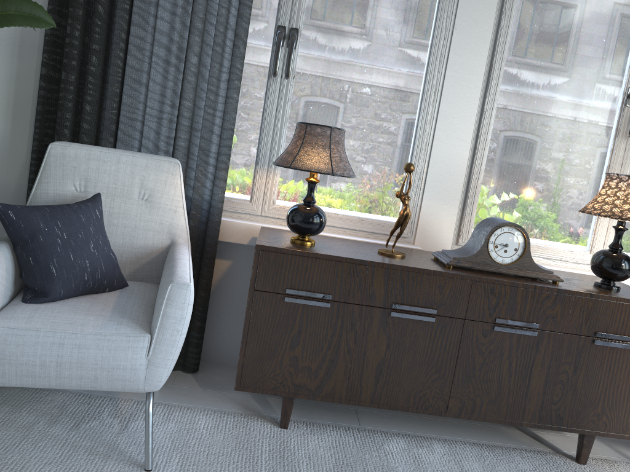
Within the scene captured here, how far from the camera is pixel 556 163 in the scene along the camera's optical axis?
7.33 ft

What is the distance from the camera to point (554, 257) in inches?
88.7

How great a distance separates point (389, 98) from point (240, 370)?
118 cm

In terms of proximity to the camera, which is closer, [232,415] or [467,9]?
[232,415]

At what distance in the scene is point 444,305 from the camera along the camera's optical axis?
1746mm

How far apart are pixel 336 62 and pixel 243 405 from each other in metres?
1.33

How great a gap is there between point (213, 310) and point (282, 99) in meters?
0.89

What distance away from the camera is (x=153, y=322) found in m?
1.46

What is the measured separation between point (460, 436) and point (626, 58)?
162cm

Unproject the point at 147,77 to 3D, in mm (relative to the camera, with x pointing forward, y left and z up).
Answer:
(1978, 606, 495)

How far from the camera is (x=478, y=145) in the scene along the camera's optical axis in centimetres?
218

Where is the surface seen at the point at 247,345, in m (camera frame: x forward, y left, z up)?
(1.73, 0.21, -0.42)

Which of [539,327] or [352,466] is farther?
[539,327]

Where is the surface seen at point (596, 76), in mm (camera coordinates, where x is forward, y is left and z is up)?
(2198, -1135, 555)

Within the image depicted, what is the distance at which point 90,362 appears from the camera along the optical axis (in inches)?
54.9

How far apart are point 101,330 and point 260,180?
36.2 inches

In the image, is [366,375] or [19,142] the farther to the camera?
[19,142]

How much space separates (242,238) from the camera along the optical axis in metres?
2.11

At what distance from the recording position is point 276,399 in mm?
2015

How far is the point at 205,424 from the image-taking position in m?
1.75

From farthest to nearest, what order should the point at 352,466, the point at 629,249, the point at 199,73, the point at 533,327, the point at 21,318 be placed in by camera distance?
1. the point at 629,249
2. the point at 199,73
3. the point at 533,327
4. the point at 352,466
5. the point at 21,318

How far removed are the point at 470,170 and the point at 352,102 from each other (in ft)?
1.80

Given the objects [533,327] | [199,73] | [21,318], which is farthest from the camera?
[199,73]
